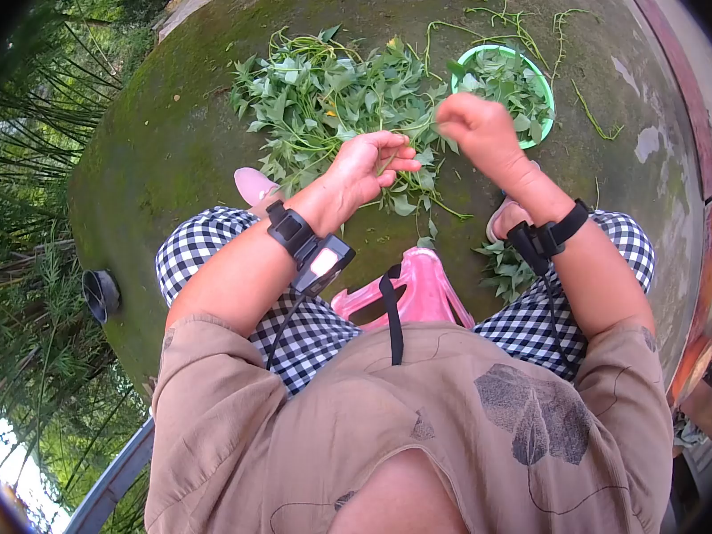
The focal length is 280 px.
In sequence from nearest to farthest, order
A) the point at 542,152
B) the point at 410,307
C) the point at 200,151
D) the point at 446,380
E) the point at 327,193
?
the point at 446,380 < the point at 327,193 < the point at 410,307 < the point at 542,152 < the point at 200,151

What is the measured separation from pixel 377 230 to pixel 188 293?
569mm

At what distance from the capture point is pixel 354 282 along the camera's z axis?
0.79 metres

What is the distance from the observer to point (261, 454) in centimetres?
15.5

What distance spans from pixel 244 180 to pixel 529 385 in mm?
796

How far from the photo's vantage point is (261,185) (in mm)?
693

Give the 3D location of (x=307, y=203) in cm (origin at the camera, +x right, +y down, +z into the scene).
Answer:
(-5.2, -6.8, 28.7)

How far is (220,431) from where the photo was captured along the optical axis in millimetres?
144

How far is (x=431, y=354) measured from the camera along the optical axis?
0.28 m

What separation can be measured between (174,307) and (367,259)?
0.58 m

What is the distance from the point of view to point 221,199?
0.81m

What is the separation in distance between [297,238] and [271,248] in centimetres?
2.9

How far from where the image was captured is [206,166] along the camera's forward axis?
2.501ft

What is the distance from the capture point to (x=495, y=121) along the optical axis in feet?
0.76

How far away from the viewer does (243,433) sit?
0.524 feet

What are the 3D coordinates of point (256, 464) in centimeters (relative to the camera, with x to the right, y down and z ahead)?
(-6.9, 13.7, 14.5)

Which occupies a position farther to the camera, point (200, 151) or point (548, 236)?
point (200, 151)

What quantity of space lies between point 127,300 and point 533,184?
1655 millimetres

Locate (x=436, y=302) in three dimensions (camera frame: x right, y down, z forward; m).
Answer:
(0.159, 0.070, 0.528)

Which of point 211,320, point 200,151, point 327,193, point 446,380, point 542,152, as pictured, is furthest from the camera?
point 200,151

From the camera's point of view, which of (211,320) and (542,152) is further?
(542,152)

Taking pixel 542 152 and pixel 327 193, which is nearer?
pixel 327 193

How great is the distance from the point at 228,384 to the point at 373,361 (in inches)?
6.34
